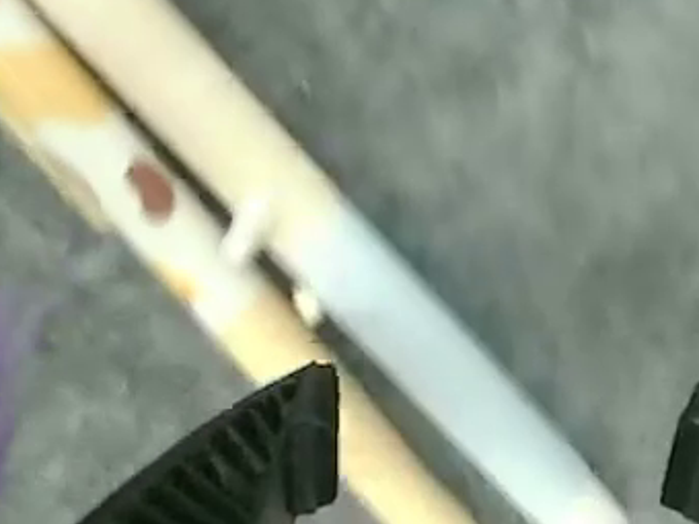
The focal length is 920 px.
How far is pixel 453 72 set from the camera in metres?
0.124

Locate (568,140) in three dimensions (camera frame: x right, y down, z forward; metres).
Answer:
(0.030, -0.017, 0.126)

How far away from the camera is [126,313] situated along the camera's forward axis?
141mm

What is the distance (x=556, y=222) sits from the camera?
0.429 feet

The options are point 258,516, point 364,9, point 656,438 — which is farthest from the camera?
point 656,438

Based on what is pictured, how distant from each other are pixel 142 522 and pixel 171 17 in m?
0.060

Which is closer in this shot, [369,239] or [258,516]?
[258,516]

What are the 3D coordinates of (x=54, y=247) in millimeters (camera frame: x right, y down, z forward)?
(-43, -2, 138)

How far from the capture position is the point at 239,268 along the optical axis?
12.9 centimetres

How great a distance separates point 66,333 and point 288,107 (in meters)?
0.050

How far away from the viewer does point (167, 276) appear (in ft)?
0.426

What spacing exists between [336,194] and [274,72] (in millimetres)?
18

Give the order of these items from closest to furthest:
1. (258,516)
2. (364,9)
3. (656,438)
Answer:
(258,516) < (364,9) < (656,438)

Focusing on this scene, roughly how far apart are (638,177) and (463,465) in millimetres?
53

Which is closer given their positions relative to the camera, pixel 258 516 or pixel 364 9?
pixel 258 516

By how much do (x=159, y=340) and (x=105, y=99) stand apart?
0.039 metres

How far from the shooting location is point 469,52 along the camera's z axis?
0.403ft

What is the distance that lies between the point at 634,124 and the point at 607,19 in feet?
0.049

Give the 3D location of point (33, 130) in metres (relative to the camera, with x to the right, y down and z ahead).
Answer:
(-0.040, -0.017, 0.121)

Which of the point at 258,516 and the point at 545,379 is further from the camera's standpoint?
the point at 545,379

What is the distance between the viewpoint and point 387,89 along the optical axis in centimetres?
12.5

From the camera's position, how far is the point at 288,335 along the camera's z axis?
0.132m

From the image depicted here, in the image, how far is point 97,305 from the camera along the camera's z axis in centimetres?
14.1
